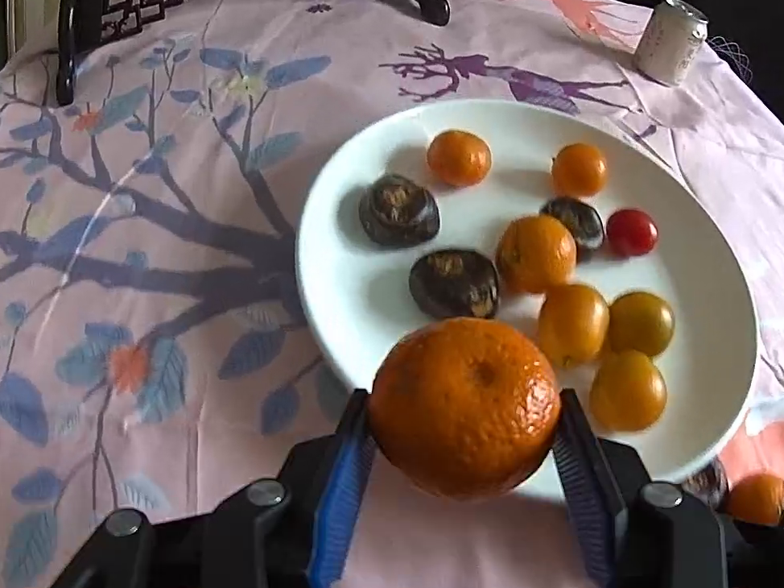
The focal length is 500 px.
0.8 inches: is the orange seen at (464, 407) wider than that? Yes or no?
Yes.

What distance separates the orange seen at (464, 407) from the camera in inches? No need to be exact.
4

